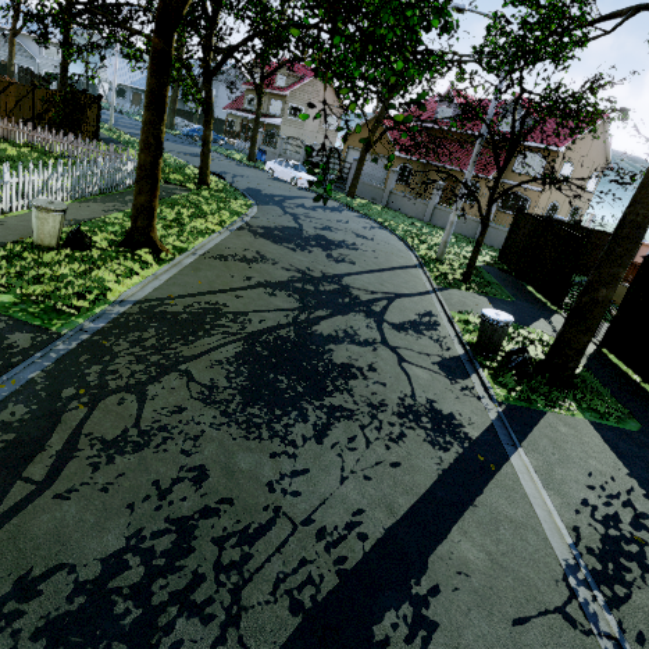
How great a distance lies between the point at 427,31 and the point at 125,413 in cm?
619

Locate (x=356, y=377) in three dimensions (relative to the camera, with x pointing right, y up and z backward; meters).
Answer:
(0.53, -0.87, -7.73)

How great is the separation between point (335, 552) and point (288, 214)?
16631 millimetres

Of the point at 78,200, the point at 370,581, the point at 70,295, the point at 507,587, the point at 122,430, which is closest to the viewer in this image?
the point at 370,581

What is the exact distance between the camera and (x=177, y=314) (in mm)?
8117

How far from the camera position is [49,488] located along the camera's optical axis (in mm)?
4266

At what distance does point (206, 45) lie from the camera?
17.2 meters

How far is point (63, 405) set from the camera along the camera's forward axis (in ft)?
17.4

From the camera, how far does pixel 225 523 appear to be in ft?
14.6

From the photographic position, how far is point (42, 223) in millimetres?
8699

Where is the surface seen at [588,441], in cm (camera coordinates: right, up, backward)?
(431, -188, -767)

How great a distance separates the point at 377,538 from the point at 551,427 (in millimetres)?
4490

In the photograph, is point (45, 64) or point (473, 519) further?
point (45, 64)

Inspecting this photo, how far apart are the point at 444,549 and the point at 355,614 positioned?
4.40 ft

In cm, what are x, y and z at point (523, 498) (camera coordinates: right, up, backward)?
(255, -221, -606)

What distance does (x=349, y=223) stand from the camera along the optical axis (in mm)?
21242

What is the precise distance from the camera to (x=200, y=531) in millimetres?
4302

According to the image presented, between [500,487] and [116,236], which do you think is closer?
[500,487]

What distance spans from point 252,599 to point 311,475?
1623 mm

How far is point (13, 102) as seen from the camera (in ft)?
59.3

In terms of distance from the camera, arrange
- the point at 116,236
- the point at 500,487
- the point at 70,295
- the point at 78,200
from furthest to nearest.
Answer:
1. the point at 78,200
2. the point at 116,236
3. the point at 70,295
4. the point at 500,487

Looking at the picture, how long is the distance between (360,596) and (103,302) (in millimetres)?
6216

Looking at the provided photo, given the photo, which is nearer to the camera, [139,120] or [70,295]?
[70,295]
